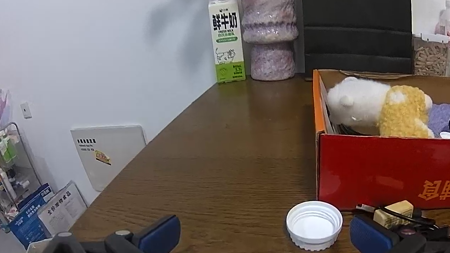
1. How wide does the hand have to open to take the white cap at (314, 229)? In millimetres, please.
41
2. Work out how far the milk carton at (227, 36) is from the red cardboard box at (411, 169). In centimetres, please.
54.8
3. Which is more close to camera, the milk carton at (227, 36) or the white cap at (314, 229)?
white cap
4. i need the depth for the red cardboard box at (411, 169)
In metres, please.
0.179
